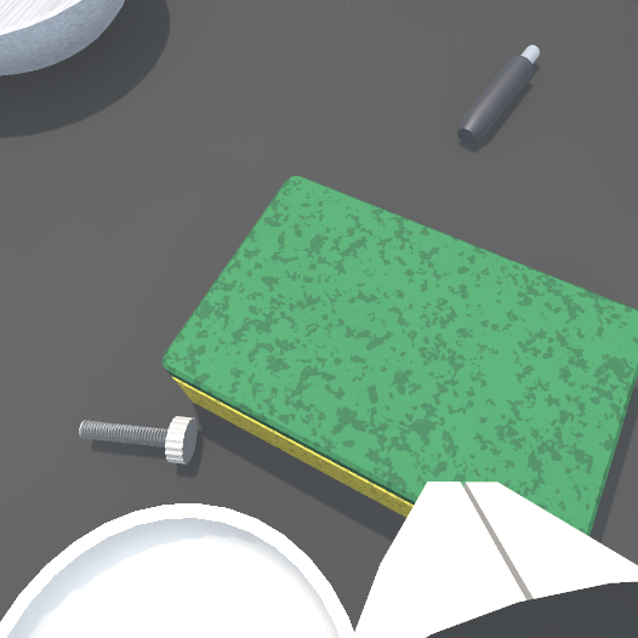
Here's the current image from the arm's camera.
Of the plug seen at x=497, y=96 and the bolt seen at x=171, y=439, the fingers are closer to the bolt.
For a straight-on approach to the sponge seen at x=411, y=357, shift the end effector 0.2 inches to the left and 0.7 inches up.
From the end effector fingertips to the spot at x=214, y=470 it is 2.9 inches.
